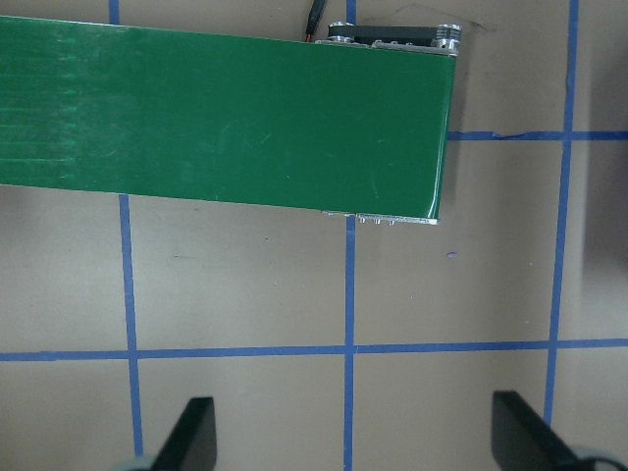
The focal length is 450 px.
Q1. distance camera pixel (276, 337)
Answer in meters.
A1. Roughly 0.516 m.

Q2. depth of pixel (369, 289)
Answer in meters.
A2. Roughly 0.513 m.

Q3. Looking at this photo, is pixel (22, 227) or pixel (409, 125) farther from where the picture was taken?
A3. Pixel (22, 227).

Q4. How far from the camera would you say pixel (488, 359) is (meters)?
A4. Roughly 0.530 m.

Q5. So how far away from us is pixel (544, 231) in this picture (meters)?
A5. Roughly 0.512 m.

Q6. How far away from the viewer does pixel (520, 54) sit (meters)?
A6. Roughly 0.484 m.

